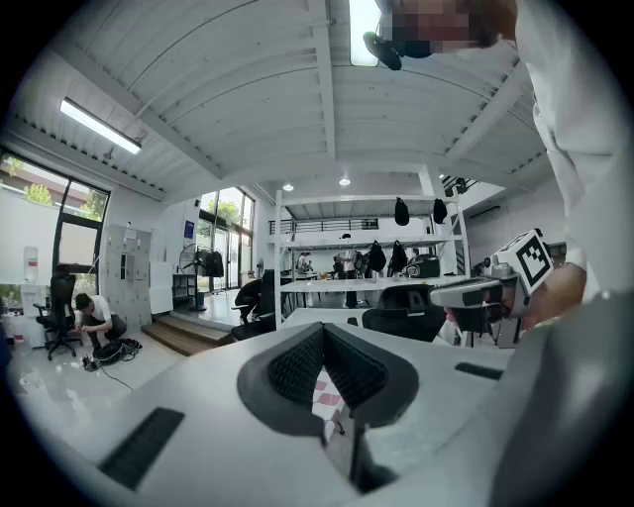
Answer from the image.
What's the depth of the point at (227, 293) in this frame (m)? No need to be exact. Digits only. 4.4
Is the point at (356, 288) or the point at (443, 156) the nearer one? point at (356, 288)
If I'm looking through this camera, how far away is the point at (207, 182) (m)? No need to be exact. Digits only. 2.2
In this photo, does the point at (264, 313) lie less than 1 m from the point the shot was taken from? No.
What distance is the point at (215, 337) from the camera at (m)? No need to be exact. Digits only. 1.7
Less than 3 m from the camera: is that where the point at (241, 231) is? No.
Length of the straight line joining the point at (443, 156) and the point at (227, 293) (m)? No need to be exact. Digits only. 6.4
